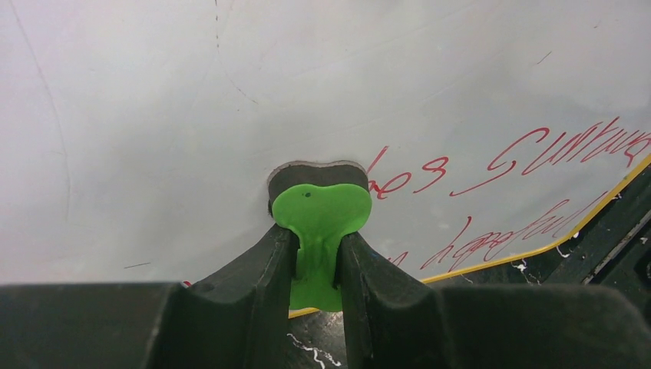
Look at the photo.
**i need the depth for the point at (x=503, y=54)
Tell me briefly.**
I'd estimate 11.1 centimetres.

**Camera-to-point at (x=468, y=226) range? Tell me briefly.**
Its depth is about 19.6 centimetres.

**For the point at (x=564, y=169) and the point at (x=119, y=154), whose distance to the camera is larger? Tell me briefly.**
Looks like the point at (x=564, y=169).

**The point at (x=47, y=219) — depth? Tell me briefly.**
It's about 11.5 centimetres away.

